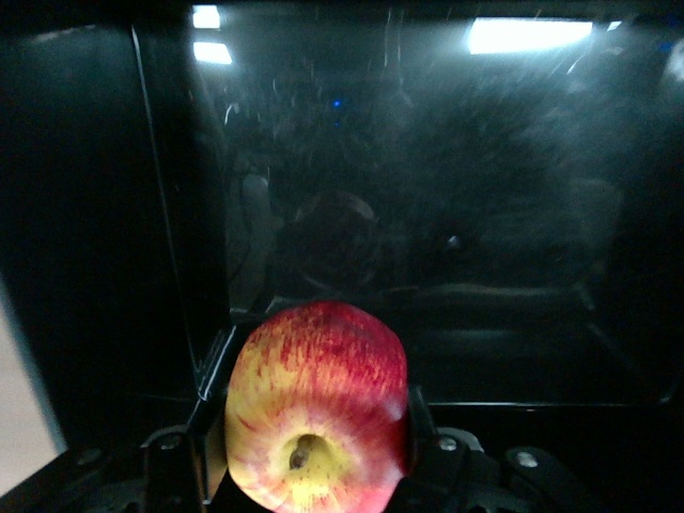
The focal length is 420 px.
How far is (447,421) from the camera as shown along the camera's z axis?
25.5 centimetres

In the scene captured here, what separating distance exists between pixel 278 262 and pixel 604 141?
172 millimetres

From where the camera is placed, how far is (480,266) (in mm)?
224

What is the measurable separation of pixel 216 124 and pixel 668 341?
278mm

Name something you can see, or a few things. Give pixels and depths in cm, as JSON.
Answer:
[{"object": "apple", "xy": [317, 422], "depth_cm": 12.5}]

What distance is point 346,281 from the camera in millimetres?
229

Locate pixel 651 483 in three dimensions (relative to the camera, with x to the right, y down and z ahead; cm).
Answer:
(16.3, 11.8, 21.9)

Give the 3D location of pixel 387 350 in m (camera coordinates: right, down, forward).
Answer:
(0.015, 0.031, 0.144)

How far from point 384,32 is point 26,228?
155mm

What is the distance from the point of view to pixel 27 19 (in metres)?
0.12

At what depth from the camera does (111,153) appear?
0.17 metres

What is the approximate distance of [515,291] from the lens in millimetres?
229

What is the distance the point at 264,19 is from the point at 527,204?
152 mm

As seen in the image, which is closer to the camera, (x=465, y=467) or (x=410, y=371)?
(x=465, y=467)

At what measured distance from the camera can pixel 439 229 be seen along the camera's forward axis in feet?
0.71

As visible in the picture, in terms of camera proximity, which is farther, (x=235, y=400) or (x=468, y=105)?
(x=468, y=105)

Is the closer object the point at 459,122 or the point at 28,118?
the point at 28,118

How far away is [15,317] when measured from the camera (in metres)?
0.12
